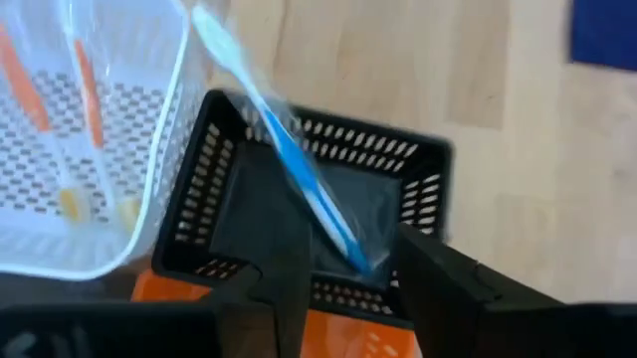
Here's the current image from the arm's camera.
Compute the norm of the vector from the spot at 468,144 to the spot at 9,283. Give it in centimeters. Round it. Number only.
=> 34
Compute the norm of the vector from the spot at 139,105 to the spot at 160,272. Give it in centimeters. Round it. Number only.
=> 14
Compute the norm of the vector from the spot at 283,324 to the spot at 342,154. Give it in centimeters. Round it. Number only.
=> 17
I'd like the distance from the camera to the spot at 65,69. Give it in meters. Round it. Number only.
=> 0.24
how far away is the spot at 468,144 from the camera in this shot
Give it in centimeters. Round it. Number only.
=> 25
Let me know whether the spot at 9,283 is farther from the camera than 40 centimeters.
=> no
